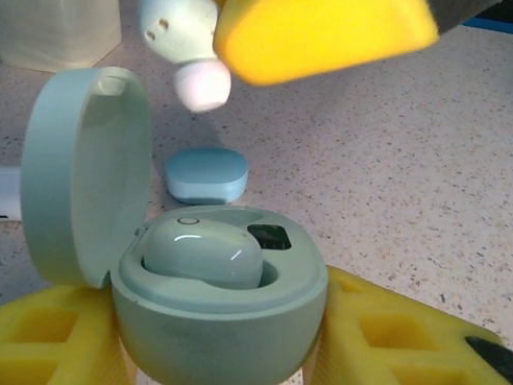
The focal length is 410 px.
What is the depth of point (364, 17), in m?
0.072
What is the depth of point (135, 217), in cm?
9.4
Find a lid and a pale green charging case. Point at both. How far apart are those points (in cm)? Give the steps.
Lid: pixel (72, 109), depth ≈ 6.0 cm
Pale green charging case: pixel (199, 336), depth ≈ 5.8 cm
Offset across the image ≈ 3.8 cm
Depth offset = 6.0 - 5.8 = 0.2 cm
Straight-line distance = √(offset across the image² + depth offset²) = √(3.8² + 0.2²) = 3.8 cm
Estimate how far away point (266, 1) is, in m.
0.071
